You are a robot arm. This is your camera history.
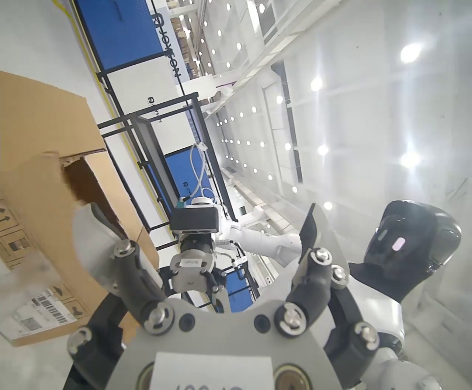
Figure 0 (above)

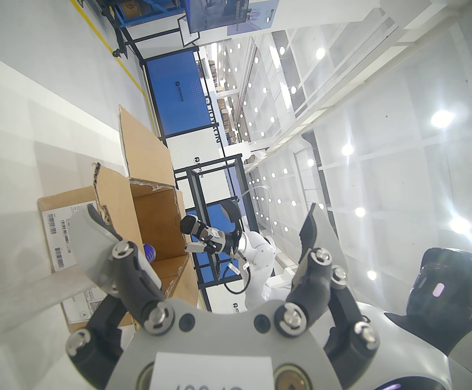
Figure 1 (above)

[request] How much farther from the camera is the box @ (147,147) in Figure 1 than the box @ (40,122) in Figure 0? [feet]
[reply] 0.5
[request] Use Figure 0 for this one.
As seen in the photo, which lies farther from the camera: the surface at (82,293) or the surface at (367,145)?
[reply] surface at (367,145)
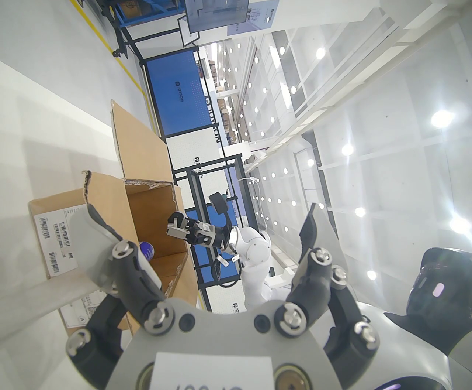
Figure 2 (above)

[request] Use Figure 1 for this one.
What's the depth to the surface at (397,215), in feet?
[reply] 11.4
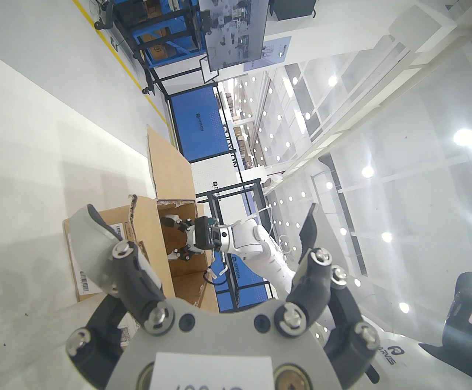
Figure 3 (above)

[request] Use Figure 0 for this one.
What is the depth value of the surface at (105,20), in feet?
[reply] 7.5
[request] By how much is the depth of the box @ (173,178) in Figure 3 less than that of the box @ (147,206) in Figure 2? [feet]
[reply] 0.6
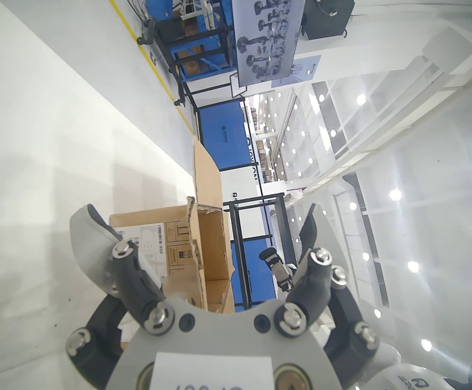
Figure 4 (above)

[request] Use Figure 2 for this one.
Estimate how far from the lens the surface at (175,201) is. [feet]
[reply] 1.8
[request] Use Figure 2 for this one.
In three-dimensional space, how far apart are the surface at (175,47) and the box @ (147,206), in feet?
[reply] 12.7
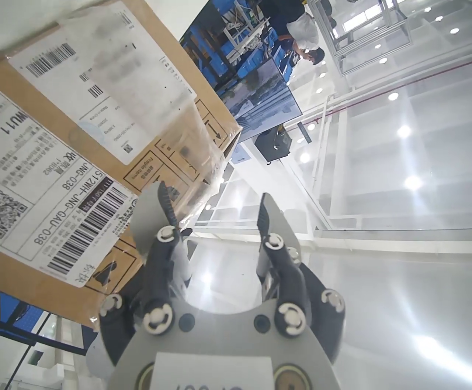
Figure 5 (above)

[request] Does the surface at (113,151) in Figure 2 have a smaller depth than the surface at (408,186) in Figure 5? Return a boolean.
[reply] True
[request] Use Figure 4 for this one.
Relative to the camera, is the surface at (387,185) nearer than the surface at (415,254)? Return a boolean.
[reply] False
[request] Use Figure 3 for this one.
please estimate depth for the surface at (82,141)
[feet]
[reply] 1.1
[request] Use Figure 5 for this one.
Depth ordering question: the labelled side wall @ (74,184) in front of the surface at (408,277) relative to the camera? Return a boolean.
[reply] True
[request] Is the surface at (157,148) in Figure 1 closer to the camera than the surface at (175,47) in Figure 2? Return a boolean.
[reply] True
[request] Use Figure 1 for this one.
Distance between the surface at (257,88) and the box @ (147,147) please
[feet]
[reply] 24.2
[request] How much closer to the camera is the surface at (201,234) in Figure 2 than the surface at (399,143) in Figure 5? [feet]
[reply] 13.9
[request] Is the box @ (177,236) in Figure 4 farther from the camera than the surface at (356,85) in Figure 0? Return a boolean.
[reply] False
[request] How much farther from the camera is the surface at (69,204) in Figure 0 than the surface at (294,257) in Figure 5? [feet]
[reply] 0.5
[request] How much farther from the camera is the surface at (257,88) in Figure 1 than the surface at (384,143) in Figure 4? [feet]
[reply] 5.5
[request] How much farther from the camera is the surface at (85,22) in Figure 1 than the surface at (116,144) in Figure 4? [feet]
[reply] 4.1
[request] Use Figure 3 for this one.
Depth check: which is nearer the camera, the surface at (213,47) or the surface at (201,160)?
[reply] surface at (213,47)
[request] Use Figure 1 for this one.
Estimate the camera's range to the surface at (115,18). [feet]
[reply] 6.7
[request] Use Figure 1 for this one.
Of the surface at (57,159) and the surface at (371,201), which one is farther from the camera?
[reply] surface at (371,201)
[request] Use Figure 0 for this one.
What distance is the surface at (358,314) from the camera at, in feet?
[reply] 0.2
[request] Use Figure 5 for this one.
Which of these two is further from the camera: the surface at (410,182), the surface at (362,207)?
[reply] surface at (362,207)
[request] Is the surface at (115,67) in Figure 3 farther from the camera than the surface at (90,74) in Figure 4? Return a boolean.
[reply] True
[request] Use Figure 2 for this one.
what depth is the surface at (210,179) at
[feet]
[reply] 11.2
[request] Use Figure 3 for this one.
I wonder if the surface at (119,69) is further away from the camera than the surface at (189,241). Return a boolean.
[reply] True
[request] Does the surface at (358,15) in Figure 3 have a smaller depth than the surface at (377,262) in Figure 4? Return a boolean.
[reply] True
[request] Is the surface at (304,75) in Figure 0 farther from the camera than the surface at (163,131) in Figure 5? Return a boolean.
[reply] True
